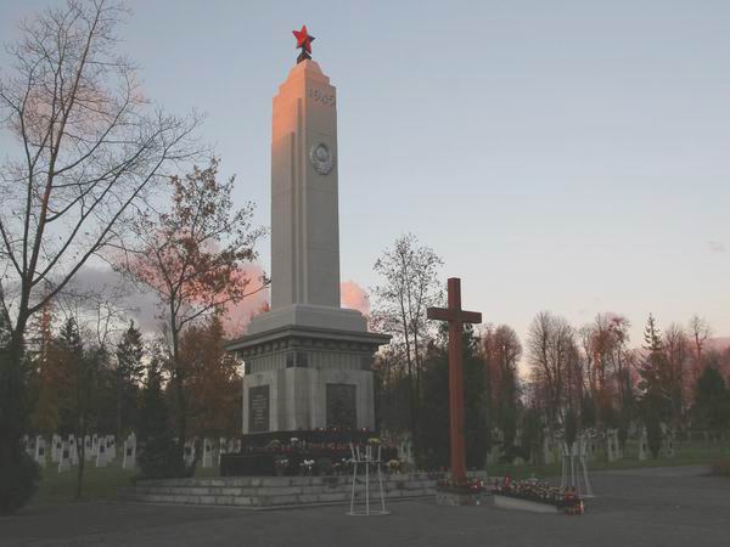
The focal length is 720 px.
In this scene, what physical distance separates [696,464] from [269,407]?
20500mm

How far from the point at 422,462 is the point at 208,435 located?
1841 centimetres

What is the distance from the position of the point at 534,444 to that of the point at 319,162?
1948 centimetres

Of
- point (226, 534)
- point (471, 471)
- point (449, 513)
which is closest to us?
point (226, 534)

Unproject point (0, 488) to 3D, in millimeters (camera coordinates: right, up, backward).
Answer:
(-7961, -4692, -15641)

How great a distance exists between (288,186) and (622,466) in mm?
19610

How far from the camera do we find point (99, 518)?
14.7m

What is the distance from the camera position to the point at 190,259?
89.8ft

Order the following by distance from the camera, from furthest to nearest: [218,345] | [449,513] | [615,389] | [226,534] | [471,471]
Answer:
1. [615,389]
2. [218,345]
3. [471,471]
4. [449,513]
5. [226,534]

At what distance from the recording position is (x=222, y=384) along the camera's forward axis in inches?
1302

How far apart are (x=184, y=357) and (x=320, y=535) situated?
24.5 meters

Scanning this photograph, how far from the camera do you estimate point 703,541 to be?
30.0 ft

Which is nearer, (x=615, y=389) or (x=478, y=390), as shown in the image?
(x=478, y=390)

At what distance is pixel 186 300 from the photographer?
28.5 metres

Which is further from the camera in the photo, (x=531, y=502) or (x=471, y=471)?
(x=471, y=471)

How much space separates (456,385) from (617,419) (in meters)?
49.4

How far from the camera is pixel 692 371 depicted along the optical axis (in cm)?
7244

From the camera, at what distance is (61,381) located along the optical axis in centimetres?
3453

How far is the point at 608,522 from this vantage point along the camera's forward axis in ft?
37.4

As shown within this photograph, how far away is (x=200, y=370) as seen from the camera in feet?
109

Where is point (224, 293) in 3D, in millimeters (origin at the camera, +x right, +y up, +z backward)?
(-5684, -812, -28953)

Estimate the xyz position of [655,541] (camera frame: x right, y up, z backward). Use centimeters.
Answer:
(371, -343, -914)
